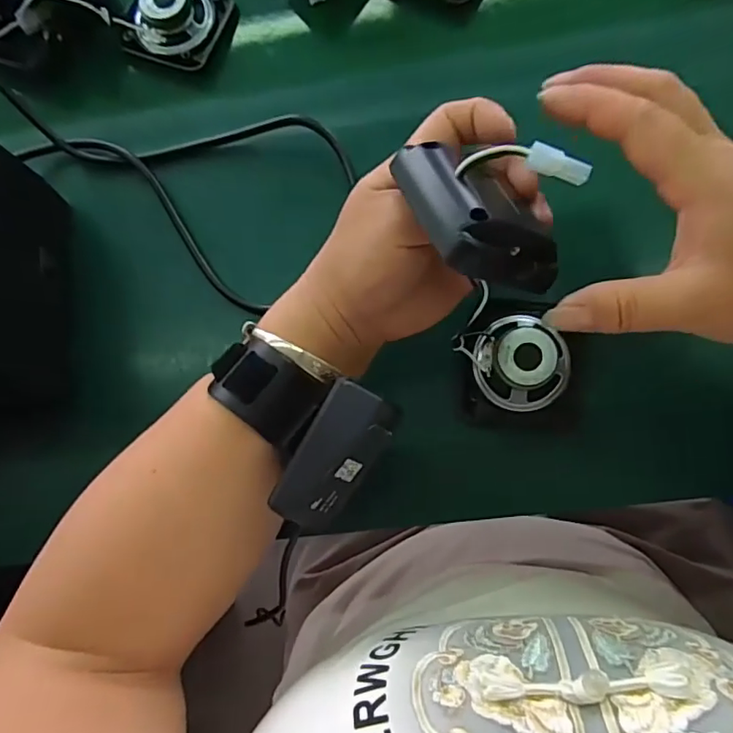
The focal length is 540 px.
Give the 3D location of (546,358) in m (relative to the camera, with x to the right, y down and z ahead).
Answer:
(0.097, -0.003, 0.285)

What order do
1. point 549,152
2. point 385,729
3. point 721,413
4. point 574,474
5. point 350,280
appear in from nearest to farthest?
point 385,729 → point 549,152 → point 350,280 → point 721,413 → point 574,474

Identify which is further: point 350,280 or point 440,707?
point 350,280

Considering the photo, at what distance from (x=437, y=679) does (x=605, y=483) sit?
1.113ft

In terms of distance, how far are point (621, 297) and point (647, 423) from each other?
0.309 m

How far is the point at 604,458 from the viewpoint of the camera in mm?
485

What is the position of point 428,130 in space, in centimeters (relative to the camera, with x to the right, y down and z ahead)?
(3.0, -11.2, 26.6)

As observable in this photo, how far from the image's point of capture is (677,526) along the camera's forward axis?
0.422 metres

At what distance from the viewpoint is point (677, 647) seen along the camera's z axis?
0.684 feet

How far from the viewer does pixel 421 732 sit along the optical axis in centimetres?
18.2

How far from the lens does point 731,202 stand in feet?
0.635

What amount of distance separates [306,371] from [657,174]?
0.543ft

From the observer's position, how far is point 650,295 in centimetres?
20.7

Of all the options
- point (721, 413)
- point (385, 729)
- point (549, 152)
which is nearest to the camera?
point (385, 729)

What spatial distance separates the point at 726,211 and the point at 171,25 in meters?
0.370

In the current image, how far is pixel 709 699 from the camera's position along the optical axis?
0.183 m

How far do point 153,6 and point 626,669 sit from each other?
47.3 centimetres

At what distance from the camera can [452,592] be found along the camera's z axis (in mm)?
315

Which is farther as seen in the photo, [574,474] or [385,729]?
[574,474]

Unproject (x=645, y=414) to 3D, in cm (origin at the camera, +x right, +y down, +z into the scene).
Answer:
(25.1, 4.4, 46.9)

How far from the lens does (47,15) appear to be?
406 mm

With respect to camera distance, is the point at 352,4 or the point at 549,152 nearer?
the point at 549,152
